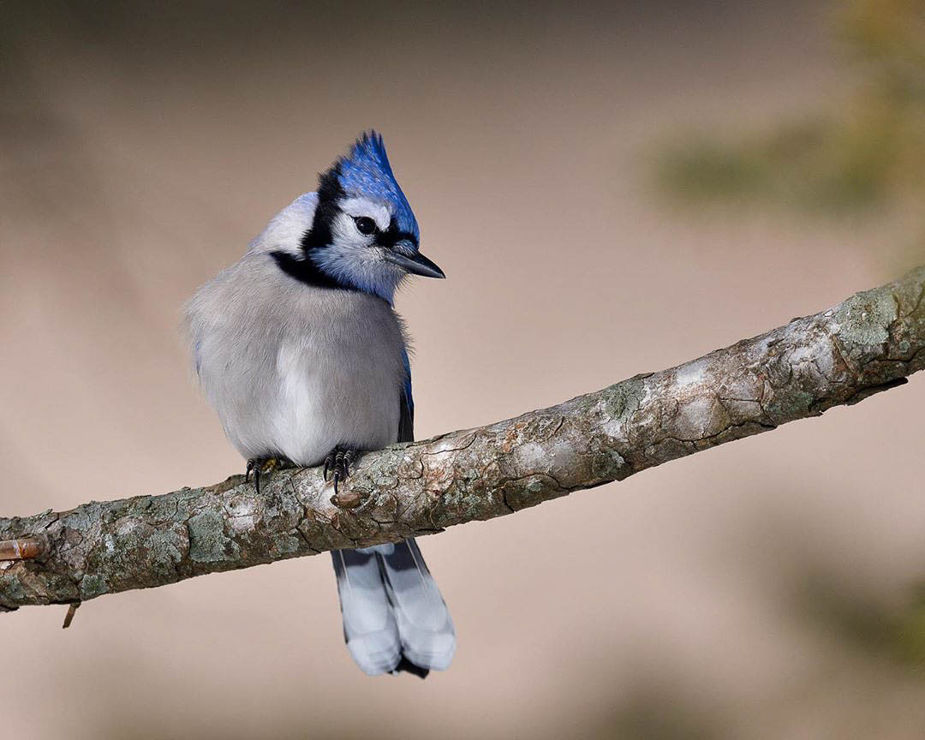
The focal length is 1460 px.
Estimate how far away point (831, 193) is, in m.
0.414
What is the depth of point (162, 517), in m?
0.565
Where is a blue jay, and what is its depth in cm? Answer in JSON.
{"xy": [331, 379], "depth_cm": 63.2}
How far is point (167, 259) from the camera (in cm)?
54.8
